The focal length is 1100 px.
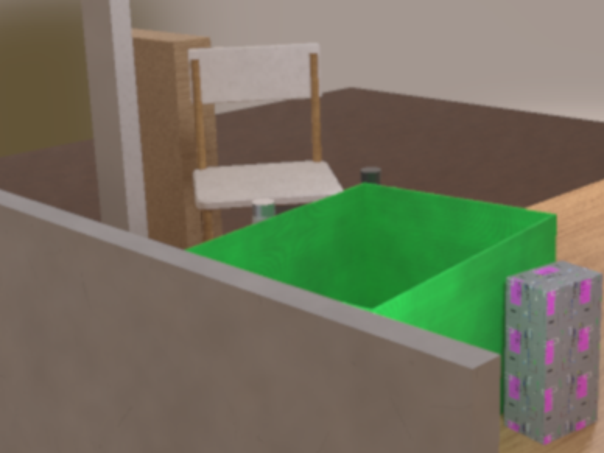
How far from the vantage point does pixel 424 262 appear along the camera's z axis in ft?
4.975

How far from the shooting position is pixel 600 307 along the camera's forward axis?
4.130ft

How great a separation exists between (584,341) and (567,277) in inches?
3.14

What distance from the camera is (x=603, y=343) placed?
1.525 metres

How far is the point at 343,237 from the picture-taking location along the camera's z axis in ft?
5.010

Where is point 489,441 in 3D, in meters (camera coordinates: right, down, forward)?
(0.085, 0.098, 0.498)

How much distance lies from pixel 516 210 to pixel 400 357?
3.036ft

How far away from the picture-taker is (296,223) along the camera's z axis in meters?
1.440

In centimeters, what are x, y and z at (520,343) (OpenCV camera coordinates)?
(25.1, 13.4, 125.2)

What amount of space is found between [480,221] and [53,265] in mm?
812

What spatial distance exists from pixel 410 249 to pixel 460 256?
0.081m

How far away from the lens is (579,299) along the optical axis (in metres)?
1.235

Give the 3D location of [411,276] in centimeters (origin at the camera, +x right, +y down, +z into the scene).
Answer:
(15.4, 7.0, 153.6)

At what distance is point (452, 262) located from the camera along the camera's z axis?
148.6 centimetres

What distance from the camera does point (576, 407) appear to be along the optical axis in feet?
4.179

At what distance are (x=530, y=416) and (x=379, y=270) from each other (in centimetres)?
37.8

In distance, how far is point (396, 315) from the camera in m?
1.110
